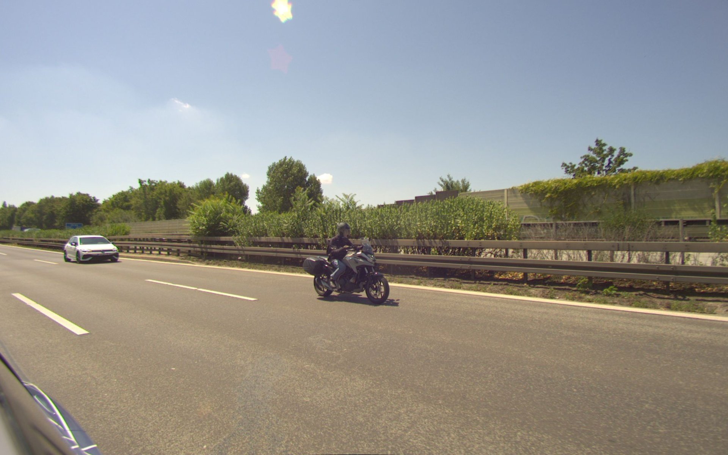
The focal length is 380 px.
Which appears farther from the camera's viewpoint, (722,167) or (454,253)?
(722,167)

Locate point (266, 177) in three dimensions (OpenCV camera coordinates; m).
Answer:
(-14.91, -7.71, 61.60)

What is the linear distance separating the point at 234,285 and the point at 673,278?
1052cm

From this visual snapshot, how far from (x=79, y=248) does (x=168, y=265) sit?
7.00 meters

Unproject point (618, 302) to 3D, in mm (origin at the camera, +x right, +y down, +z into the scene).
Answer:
(5111, 1445, 7415)

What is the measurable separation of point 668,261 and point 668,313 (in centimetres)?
117

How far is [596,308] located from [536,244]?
3.12m

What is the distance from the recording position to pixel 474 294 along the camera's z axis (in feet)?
29.7

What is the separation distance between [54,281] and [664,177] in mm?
31276

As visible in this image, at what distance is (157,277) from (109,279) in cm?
150

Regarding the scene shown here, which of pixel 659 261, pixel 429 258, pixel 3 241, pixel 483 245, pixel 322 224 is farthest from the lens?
pixel 3 241

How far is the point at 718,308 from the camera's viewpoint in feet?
21.3

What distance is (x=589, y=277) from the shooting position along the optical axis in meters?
7.82

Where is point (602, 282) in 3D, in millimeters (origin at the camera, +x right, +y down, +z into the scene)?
(5323, 1186, 8245)

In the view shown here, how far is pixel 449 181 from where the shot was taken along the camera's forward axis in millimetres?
34104

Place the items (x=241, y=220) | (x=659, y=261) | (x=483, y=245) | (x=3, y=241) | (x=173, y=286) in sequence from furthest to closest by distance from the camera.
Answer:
1. (x=3, y=241)
2. (x=241, y=220)
3. (x=173, y=286)
4. (x=483, y=245)
5. (x=659, y=261)

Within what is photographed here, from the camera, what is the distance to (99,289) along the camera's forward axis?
1095 centimetres

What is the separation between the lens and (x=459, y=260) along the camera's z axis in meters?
10.1

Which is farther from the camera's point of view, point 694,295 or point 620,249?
point 620,249

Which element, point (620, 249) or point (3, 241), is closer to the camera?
point (620, 249)

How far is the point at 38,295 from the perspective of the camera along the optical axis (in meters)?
9.90

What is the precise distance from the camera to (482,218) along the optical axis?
10459mm

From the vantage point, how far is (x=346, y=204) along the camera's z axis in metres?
14.0
